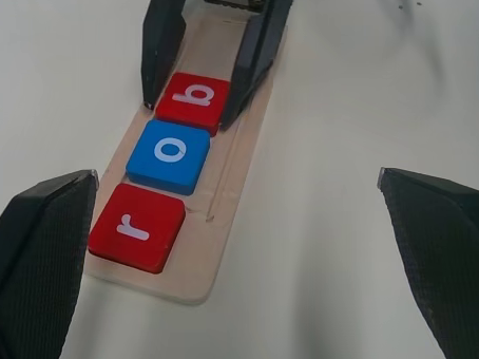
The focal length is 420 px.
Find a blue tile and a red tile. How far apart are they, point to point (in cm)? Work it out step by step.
Blue tile: at (169, 154), depth ≈ 19.0 cm
Red tile: at (136, 228), depth ≈ 17.1 cm
Difference in the image plane ≈ 3.2 cm
Depth difference = 19.0 − 17.1 = 1.9 cm
Straight-line distance = √(difference in the image plane² + depth difference²) = √(3.2² + 1.9²) = 3.7 cm
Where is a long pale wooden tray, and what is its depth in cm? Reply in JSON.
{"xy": [211, 42], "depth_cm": 23.7}
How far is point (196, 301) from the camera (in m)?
0.16
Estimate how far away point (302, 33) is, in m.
0.25
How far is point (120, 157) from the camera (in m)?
0.20
